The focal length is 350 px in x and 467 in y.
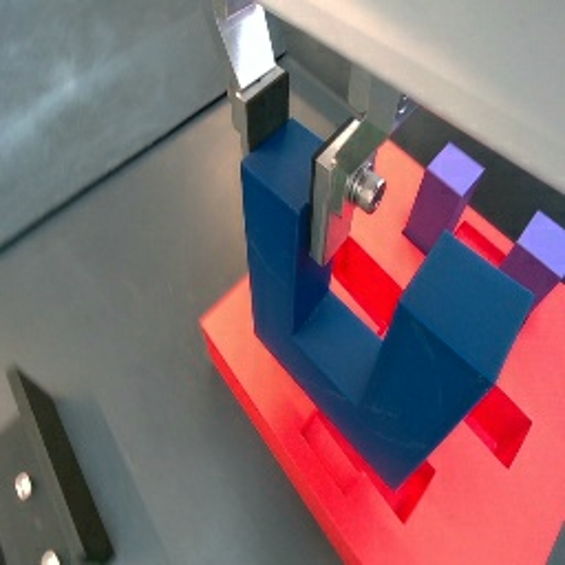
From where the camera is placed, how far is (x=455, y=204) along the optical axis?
0.24 m

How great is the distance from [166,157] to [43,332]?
193 mm

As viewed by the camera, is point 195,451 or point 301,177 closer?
point 301,177

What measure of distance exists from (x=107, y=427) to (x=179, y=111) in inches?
11.34

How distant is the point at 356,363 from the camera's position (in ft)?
0.56

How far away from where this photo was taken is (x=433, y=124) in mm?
382

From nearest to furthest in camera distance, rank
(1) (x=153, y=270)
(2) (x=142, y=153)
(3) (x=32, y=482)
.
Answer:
(3) (x=32, y=482), (1) (x=153, y=270), (2) (x=142, y=153)

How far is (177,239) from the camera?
35.8cm

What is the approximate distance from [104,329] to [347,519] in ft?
0.79

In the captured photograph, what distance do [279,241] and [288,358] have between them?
6.7 centimetres

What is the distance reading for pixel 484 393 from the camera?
98 millimetres

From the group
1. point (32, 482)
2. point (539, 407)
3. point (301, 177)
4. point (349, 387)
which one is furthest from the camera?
point (32, 482)

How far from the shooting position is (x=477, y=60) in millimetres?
61

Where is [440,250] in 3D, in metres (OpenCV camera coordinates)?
(0.055, -0.008, 0.115)

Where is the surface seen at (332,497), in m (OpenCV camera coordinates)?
(0.034, 0.099, 0.210)

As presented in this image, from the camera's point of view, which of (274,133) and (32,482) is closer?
(274,133)

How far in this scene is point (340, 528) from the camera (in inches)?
7.99

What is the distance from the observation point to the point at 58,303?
327mm

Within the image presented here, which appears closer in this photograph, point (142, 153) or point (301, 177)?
point (301, 177)

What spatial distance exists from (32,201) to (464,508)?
434 millimetres

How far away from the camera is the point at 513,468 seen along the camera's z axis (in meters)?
0.22

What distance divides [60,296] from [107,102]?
0.17 m

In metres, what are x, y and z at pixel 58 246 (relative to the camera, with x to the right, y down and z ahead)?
(-0.227, -0.028, 0.355)
